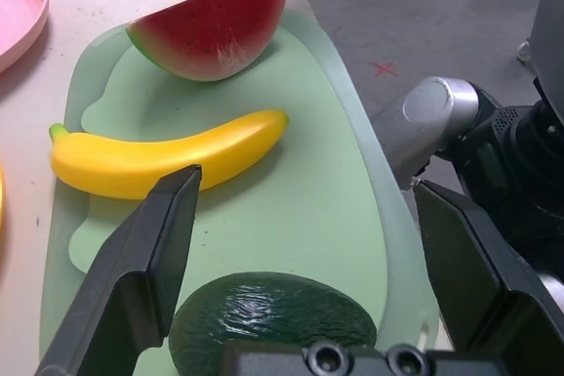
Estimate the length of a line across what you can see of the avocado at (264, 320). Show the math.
True span ≈ 7.3 cm
Opposite edges: (170, 352), (344, 294)
Span in pixels = sqrt((344 - 170)^2 + (352 - 294)^2) = 183 px
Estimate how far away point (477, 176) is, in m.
0.39
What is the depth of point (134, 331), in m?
0.08
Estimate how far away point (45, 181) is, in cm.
24.1
